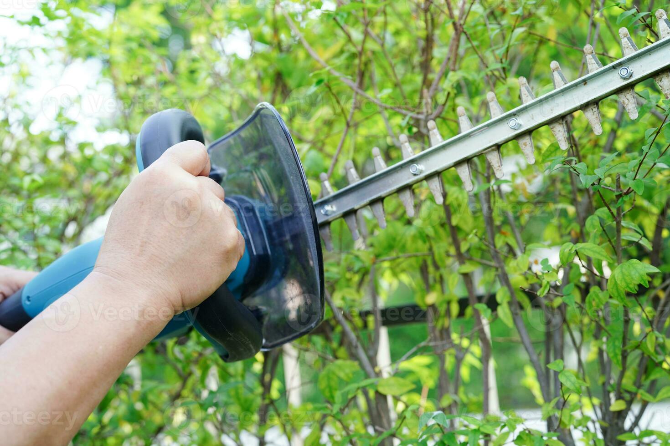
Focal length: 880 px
**I need the width of the green leaf at (x=629, y=278). (Unit: inches)**
0.8 inches

**In this picture, how far from the camera is the green leaf at (x=629, y=278)? (Unit: inches)**
22.4 inches

**How far off is the transparent hand guard from whoever took this picture? (Unit: inches)**
24.0 inches

**Calculate the distance from the green leaf at (x=629, y=278) to the transparent hand guard at (x=280, y=226). (Unit: inches)**
9.2 inches

